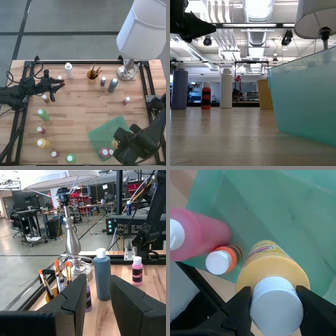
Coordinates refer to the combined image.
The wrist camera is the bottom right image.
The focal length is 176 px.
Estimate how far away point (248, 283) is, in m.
0.110
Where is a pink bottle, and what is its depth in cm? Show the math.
Position in the image: (184, 231)
Edge pixels: (175, 261), (191, 211)
Span in the image = √((191 - 175)² + (261 - 211)²) = 52 px
Real span ≈ 4.7 cm
Distance = focal length · real span / span in the image = 176 · 4.7 / 52 = 15.9 cm
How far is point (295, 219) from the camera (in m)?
0.282
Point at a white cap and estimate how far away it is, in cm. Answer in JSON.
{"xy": [276, 307], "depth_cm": 8.6}
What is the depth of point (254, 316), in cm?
8.8
